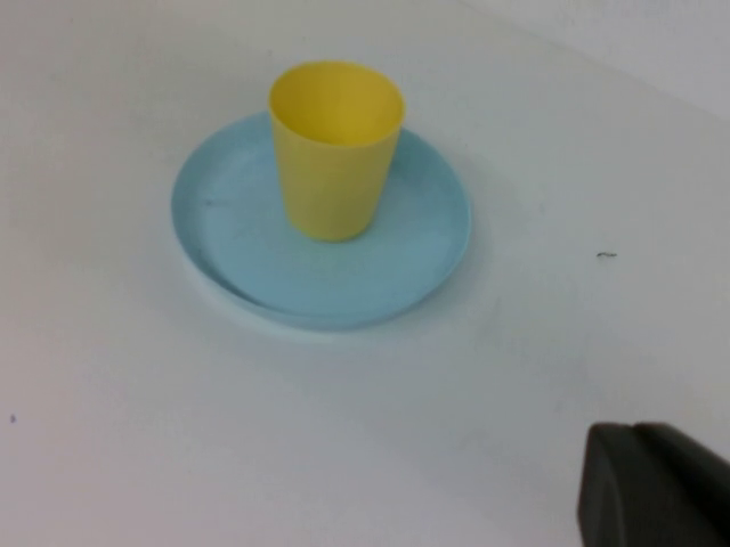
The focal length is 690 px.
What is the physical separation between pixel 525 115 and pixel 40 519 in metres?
0.405

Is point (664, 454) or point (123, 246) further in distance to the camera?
point (123, 246)

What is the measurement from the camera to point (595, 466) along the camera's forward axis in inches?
4.19

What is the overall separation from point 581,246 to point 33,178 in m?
0.351

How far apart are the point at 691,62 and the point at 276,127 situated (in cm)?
35.5

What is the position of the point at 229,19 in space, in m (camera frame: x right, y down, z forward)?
(-0.101, -0.211, 0.559)

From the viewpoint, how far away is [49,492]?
324mm

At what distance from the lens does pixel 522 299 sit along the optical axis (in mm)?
410

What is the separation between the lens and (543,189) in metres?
0.467

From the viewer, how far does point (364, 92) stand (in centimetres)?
40.8

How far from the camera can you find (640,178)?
18.85 inches

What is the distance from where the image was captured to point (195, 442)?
34.4 cm

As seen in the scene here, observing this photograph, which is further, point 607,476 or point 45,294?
point 45,294

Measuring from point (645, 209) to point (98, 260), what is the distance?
349 millimetres

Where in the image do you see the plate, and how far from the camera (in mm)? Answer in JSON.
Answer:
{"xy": [411, 262], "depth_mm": 422}

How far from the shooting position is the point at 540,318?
0.402 m

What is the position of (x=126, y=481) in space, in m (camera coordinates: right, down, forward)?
(-0.109, 0.095, 0.330)

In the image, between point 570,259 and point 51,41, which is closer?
point 570,259
